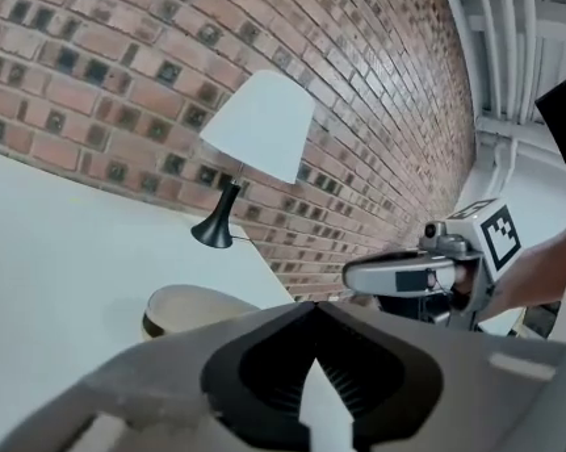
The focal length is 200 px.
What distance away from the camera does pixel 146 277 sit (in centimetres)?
26.3

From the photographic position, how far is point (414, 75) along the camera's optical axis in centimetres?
64.1

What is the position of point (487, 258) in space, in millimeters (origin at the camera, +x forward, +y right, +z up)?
(124, 180, -36)

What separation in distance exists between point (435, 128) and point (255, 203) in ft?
3.946

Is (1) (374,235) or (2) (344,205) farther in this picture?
(1) (374,235)

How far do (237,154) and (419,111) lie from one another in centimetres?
102.6

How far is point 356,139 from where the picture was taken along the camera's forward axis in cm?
66.1

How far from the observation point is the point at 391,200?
99.5 cm

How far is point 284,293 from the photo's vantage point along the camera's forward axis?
0.395 meters

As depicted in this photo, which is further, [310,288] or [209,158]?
[310,288]

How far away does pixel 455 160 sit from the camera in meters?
1.348

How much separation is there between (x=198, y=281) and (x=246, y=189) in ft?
1.010

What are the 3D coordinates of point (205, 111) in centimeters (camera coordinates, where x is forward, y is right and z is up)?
(40.0, -18.5, 25.8)

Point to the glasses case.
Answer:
(192, 310)

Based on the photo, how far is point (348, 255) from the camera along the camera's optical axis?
1006mm

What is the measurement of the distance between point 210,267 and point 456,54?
1785 mm

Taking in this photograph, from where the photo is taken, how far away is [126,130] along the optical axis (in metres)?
0.341

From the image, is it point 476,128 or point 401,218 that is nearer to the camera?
point 401,218
